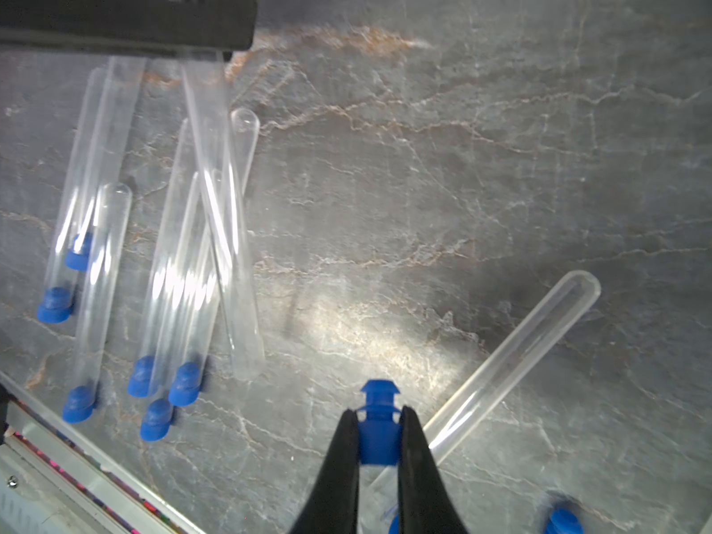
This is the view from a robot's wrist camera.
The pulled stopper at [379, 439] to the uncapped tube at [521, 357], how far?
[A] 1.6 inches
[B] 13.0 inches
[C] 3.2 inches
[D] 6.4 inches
[C] 3.2 inches
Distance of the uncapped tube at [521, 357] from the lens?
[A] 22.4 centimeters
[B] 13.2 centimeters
[B] 13.2 centimeters
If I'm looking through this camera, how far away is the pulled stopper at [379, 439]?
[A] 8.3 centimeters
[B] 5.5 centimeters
[A] 8.3 centimeters
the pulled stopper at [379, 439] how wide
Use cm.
1.1 centimeters
